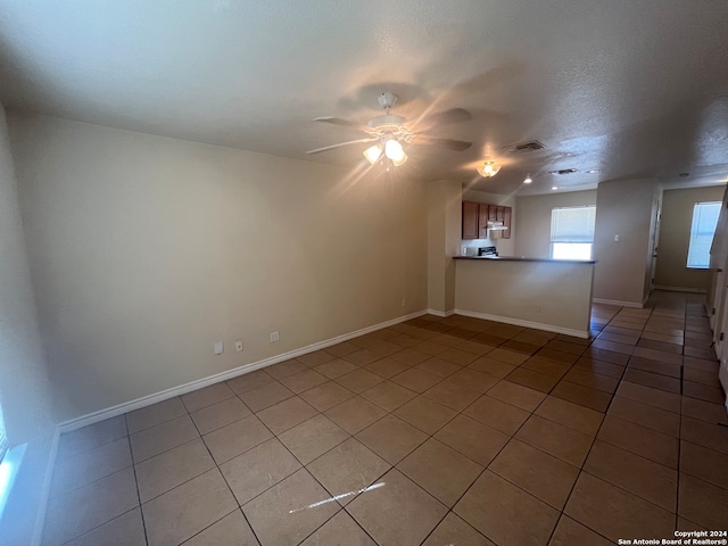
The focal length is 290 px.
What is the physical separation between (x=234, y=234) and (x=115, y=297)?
1143mm

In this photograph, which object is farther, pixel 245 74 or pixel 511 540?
pixel 245 74

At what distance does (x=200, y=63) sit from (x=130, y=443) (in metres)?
2.66

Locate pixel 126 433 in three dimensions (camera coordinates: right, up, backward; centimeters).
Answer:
(-188, -128, -228)

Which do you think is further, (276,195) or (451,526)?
(276,195)

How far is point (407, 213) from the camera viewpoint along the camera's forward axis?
15.8 feet

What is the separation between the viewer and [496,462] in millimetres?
1896

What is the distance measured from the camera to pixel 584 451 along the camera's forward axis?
197cm

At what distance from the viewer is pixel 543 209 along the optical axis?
745 centimetres

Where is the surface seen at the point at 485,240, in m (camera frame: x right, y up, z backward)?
(2.79, 0.75, -6.62)

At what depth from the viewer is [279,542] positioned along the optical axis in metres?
1.45

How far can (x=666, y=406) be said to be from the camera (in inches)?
95.6

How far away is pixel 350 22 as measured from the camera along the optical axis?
1.30 m

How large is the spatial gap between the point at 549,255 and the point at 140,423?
8.63m

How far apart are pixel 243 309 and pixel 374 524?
236 centimetres

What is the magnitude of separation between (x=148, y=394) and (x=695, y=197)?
9.99m

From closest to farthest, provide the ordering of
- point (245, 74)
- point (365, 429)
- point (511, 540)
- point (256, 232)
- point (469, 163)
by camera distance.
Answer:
point (511, 540) < point (245, 74) < point (365, 429) < point (256, 232) < point (469, 163)

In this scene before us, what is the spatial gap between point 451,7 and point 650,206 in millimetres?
6103

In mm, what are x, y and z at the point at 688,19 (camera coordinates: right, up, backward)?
(1479, 1152, -1310)

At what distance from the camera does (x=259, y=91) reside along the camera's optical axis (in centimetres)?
190

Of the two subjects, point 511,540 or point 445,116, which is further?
point 445,116

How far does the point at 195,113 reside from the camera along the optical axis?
2.18 meters

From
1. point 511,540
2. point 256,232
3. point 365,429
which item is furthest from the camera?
point 256,232
